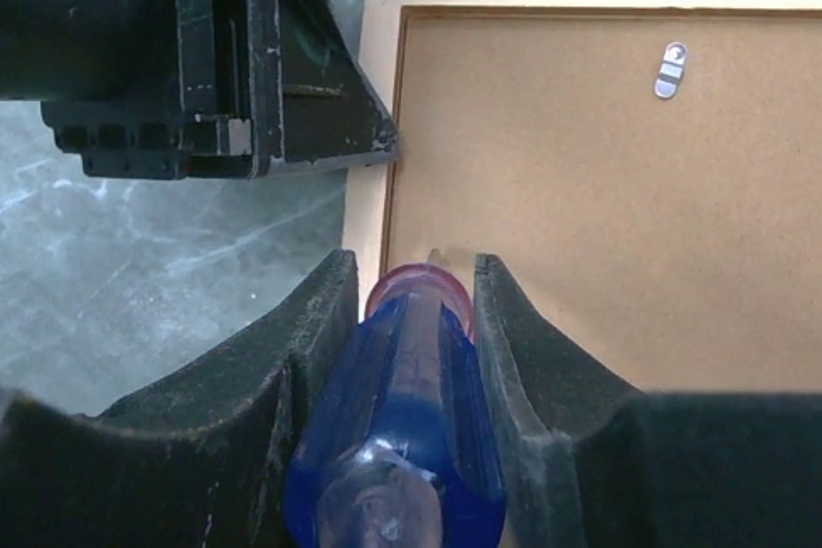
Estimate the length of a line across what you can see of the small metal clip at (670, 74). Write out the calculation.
Actual size ≈ 2.3 cm
Edge pixels: (663, 98), (680, 42)
Size in the image = √((680 − 663)² + (98 − 42)²) = 59 px
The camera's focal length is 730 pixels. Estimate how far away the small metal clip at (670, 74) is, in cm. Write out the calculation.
Depth = focal length × actual size ÷ size in the image = 730 × 2.3 ÷ 59 = 28.5 cm
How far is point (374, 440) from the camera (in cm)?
8.4
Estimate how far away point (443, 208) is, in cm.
27.1
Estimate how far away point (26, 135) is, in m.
0.311
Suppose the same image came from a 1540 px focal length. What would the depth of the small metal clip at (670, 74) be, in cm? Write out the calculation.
Depth = focal length × actual size ÷ size in the image = 1540 × 2.3 ÷ 59 = 60.0 cm
